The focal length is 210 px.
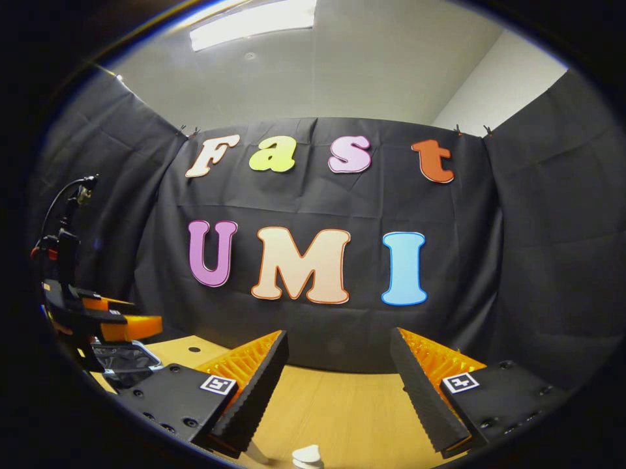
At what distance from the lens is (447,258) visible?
685mm

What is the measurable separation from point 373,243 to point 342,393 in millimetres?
646

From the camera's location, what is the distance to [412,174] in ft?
2.678

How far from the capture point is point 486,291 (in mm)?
629

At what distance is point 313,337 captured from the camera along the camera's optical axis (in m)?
0.695

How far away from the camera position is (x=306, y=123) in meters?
0.992

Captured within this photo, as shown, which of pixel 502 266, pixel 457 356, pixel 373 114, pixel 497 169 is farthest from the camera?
pixel 373 114

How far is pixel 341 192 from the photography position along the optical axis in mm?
840

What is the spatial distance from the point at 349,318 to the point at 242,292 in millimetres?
431

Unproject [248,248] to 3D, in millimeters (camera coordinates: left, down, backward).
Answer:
(261, 62, -810)

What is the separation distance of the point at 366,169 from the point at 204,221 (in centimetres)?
78.0

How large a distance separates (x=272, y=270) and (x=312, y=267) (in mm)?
154

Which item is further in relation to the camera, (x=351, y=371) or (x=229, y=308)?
(x=229, y=308)

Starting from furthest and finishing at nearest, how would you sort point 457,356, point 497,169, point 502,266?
point 497,169, point 502,266, point 457,356

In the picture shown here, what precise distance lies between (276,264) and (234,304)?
0.269 meters

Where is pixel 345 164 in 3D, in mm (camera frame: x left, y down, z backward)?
(-139, -357, -872)

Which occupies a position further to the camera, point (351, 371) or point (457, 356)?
point (351, 371)

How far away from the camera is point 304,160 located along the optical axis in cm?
90.8

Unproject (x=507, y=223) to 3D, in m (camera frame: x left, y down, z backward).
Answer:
(-0.880, -0.070, -0.635)

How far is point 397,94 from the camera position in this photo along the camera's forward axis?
1672 millimetres

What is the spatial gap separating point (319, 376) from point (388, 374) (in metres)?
0.282

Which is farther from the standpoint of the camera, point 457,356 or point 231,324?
point 231,324

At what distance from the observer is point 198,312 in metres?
0.788
